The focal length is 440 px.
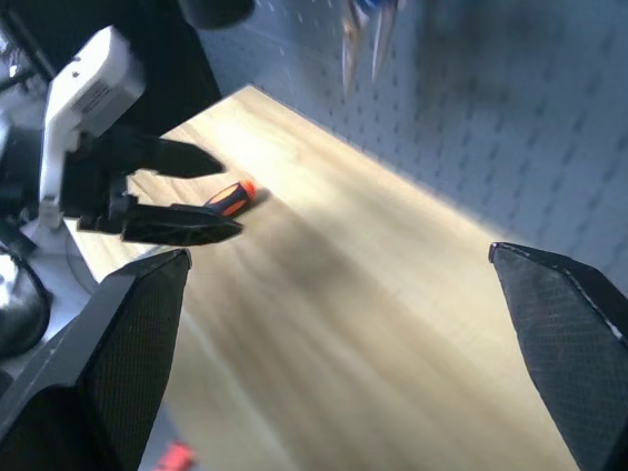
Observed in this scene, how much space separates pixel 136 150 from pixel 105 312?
23.1cm

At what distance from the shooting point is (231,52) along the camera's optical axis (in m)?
0.600

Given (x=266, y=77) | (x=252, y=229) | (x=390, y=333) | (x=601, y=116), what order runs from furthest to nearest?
(x=266, y=77) → (x=252, y=229) → (x=390, y=333) → (x=601, y=116)

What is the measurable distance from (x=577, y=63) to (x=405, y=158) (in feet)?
0.620

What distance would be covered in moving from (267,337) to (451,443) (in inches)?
5.93

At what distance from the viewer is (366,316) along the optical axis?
0.341m

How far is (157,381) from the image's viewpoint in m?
0.083

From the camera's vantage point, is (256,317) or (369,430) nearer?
(369,430)

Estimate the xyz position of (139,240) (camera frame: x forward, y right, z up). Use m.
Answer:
(0.259, -0.105, -0.003)

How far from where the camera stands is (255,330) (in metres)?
0.354

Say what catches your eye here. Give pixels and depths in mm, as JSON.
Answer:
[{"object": "screwdriver", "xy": [231, 194], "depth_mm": 437}]

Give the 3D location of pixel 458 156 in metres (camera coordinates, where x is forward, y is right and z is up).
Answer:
(0.347, 0.114, 0.063)

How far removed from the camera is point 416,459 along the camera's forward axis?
27.4cm

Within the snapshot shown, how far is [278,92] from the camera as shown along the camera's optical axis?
1.803 ft

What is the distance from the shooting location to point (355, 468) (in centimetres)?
27.8

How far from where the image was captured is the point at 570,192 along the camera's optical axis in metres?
0.284

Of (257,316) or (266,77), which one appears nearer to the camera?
(257,316)

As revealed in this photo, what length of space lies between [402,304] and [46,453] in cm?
30.2
